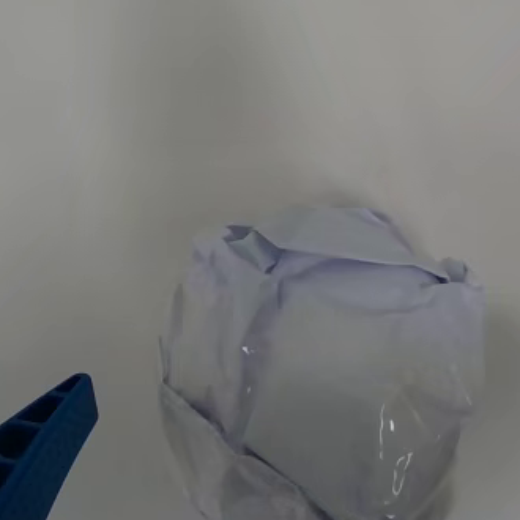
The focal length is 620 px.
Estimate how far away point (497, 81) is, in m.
0.180
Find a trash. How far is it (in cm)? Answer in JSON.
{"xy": [319, 397], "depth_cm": 11.4}
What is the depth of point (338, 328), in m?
0.118
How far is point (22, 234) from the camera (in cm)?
16.4
